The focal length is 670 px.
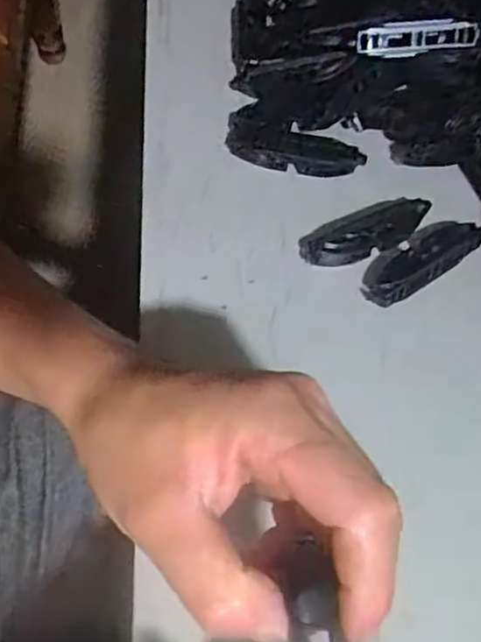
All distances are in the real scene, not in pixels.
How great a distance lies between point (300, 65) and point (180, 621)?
350 mm

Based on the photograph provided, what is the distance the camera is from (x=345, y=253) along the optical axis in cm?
39.3

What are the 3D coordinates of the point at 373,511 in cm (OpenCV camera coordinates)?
(3.9, 5.6, 19.6)

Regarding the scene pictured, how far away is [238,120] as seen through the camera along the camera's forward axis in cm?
44.7

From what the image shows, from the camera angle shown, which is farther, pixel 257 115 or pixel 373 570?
pixel 257 115

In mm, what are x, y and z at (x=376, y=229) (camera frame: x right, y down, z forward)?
(79, -53, 396)

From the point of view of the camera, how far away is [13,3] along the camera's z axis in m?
1.158

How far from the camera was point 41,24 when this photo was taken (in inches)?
46.76

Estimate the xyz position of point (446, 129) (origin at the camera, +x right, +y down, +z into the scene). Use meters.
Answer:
(0.124, -0.116, 0.415)

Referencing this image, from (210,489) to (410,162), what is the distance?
288 mm

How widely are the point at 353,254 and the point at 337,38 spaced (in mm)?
153

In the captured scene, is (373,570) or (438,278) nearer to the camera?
(373,570)

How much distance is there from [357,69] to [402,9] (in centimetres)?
5.7

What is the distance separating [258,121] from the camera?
0.444m

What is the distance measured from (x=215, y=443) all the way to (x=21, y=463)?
0.792ft

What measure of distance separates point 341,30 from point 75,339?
0.290 meters

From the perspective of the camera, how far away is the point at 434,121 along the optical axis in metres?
0.417

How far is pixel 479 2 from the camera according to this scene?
431 millimetres

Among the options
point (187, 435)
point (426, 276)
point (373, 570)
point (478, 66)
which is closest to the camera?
point (373, 570)

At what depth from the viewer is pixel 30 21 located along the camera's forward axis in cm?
118.5

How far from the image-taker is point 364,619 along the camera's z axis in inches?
7.87

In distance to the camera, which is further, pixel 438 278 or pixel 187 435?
pixel 438 278

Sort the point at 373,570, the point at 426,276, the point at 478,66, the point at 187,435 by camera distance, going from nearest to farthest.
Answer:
1. the point at 373,570
2. the point at 187,435
3. the point at 426,276
4. the point at 478,66
